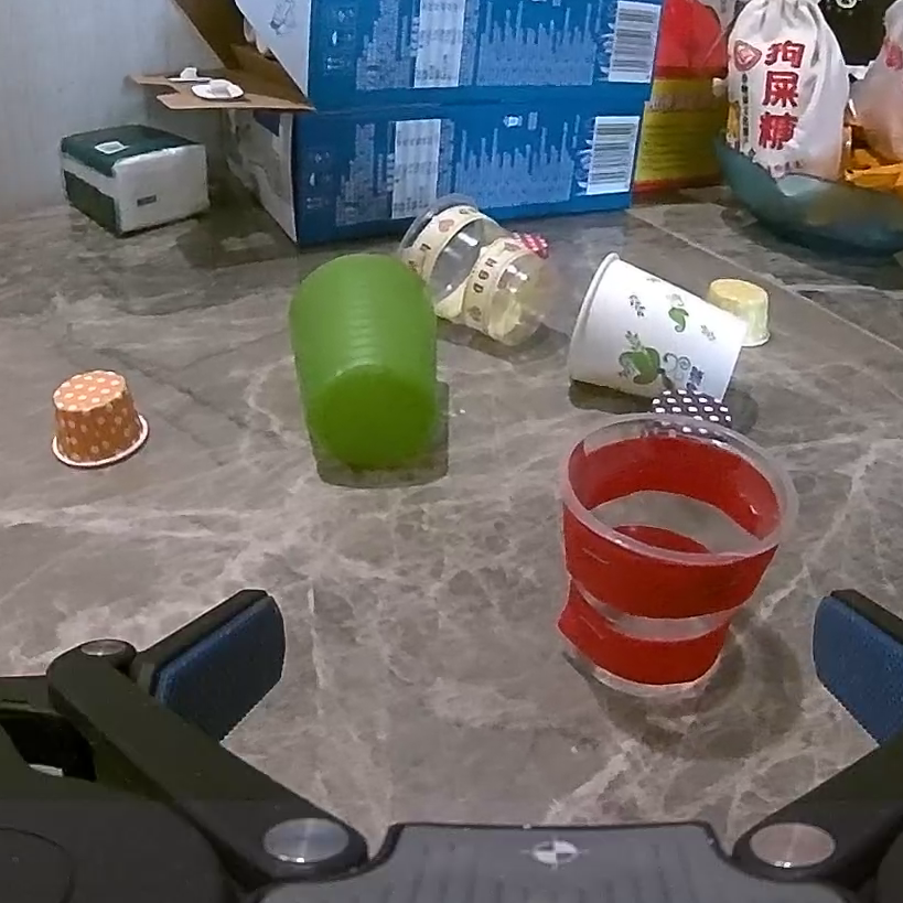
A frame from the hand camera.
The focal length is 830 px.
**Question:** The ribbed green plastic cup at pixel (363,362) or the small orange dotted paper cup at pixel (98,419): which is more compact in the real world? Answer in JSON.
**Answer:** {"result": "small orange dotted paper cup"}

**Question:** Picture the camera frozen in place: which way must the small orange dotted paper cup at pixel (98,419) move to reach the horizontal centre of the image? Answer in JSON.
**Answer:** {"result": "right"}

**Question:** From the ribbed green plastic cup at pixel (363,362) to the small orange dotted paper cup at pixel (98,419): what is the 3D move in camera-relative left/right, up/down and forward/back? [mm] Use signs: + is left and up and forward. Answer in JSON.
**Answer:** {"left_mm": 127, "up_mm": -24, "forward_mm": 1}

